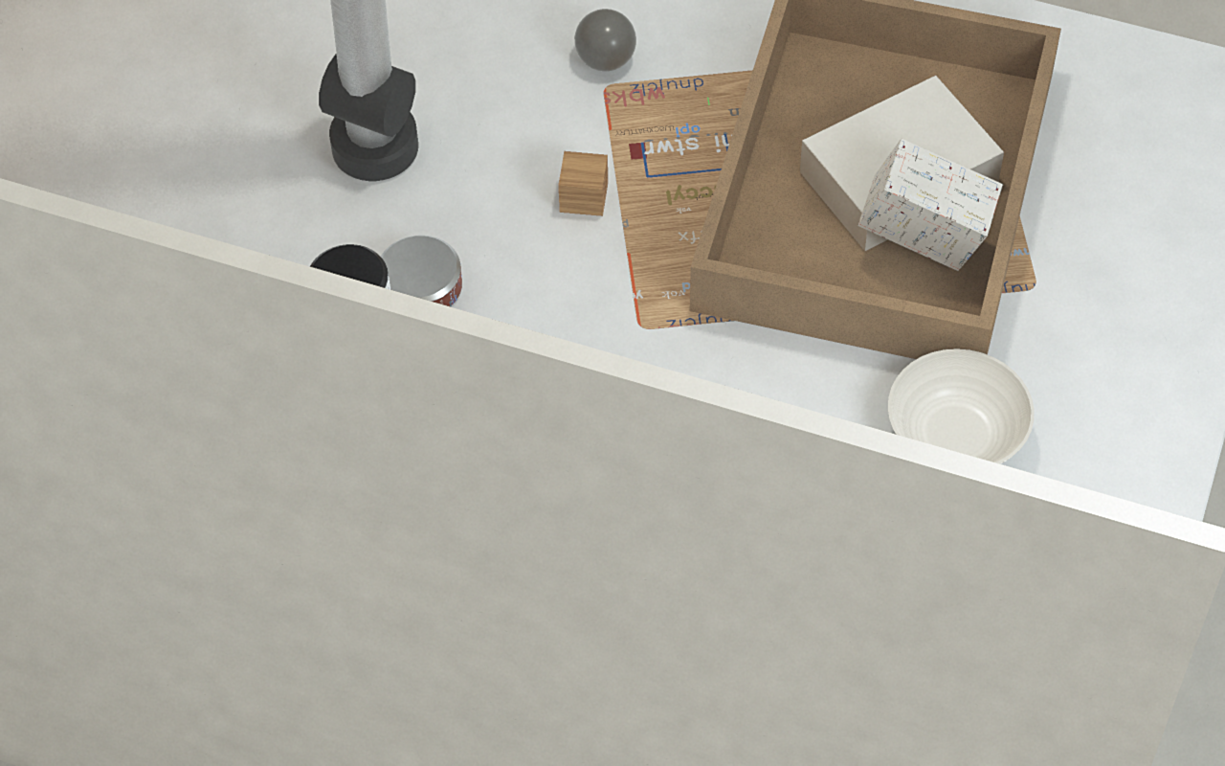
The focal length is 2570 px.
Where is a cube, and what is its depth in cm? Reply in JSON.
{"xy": [583, 183], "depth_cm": 262.8}
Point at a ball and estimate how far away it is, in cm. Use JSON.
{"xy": [605, 39], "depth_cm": 271.8}
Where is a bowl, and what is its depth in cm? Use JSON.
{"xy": [963, 404], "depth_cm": 251.9}
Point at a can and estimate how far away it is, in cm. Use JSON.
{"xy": [424, 269], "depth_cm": 258.2}
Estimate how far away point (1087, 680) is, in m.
2.178
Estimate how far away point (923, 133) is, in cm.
264.3
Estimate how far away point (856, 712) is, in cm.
237.2
